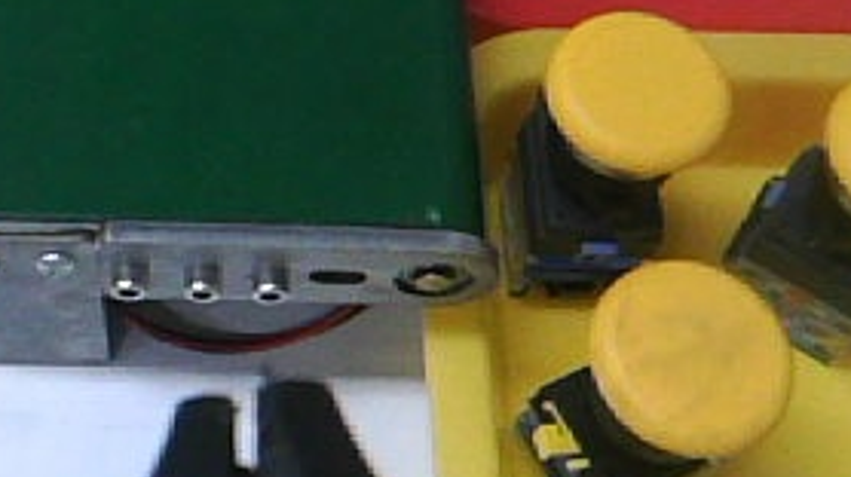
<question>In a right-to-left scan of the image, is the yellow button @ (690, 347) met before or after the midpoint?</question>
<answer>before</answer>
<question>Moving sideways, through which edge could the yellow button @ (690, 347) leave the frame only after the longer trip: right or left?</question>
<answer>left</answer>
